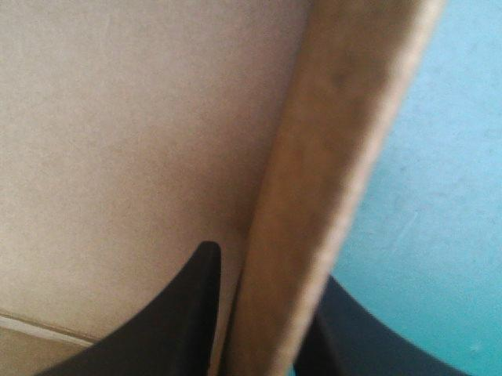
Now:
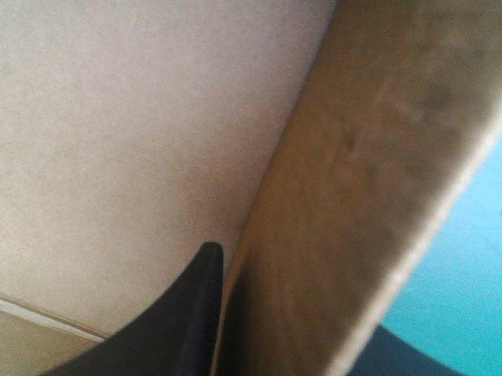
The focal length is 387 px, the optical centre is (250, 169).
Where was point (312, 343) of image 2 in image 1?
on the gripper
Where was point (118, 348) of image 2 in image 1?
on the gripper
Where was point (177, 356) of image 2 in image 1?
on the gripper
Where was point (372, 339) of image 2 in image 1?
on the gripper
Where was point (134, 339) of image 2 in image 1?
on the gripper
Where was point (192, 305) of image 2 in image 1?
on the gripper
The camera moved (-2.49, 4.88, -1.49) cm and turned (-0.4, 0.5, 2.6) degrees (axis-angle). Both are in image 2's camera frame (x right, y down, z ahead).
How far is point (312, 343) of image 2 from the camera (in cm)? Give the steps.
Match in image 1: it moves with the camera, so can't triangulate
Estimated depth ≈ 6.7 cm
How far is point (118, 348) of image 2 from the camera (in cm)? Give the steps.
Match in image 1: it moves with the camera, so can't triangulate
Estimated depth ≈ 6.6 cm
